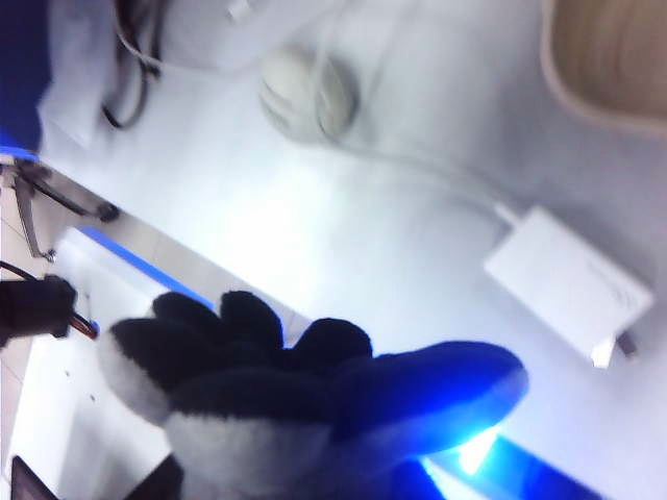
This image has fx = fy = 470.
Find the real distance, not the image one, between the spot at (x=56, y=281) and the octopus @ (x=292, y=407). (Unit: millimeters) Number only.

526

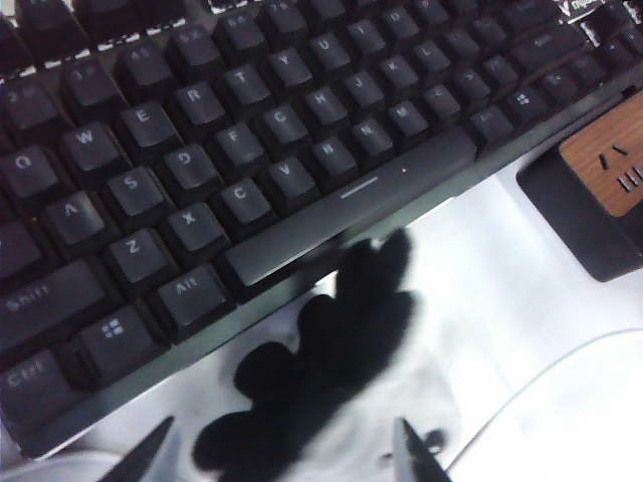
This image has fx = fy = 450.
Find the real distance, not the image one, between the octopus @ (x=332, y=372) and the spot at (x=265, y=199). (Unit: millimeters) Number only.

73

